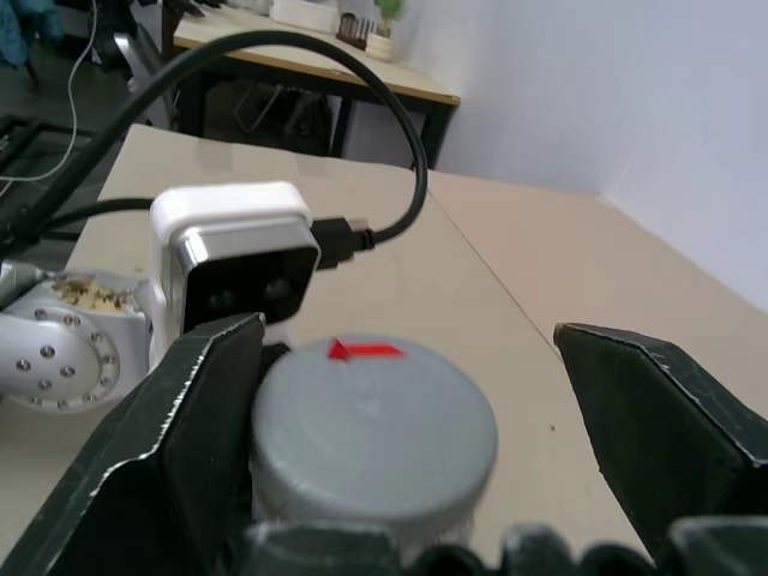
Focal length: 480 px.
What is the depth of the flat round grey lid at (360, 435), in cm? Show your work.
Real size ~ 4.3 cm
Edge pixels: (252, 410), (492, 467)
Apparent size = sqrt((492 - 252)**2 + (467 - 410)**2) = 247 px
Depth = focal length * real size / apparent size = 480 * 4.3 / 247 = 8.4 cm
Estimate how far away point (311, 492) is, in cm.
7.0
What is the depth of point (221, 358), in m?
0.075
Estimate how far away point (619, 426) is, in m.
0.079
